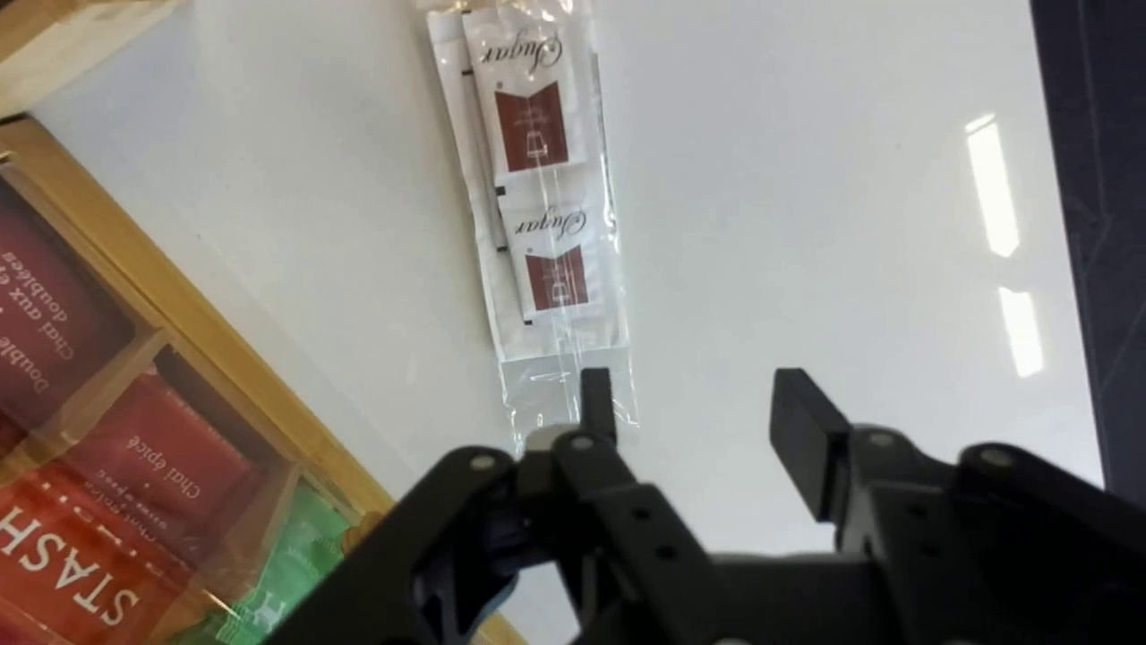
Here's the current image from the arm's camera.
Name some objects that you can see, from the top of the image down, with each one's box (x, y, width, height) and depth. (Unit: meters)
clear plastic condiment packet: [415, 0, 222, 451], 0.231 m
white sugar packet: [463, 6, 128, 177], 0.216 m
white sugar packet: [427, 12, 80, 238], 0.213 m
red tea bag packet: [0, 181, 132, 247], 0.196 m
red tea bag packet: [66, 368, 194, 196], 0.215 m
red tea bag packet: [0, 460, 191, 185], 0.199 m
green tea bag packet: [176, 483, 174, 162], 0.242 m

